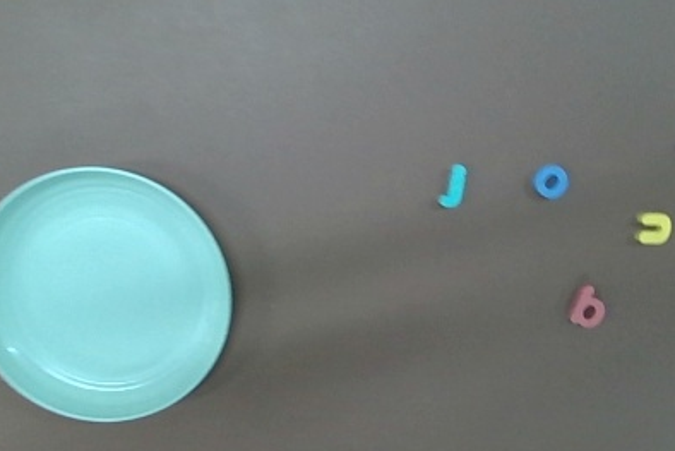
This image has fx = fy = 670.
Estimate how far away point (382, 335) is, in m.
0.54
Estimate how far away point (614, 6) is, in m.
0.48
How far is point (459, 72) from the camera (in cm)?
49.2
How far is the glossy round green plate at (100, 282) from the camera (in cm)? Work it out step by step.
Actual span ≈ 19.6 cm
Opposite edges: (97, 168), (97, 420)
Span in pixels = 420 − 168 = 252 px
Depth = focal length × actual span ÷ span in pixels = 670 × 19.6 ÷ 252 = 52.1 cm
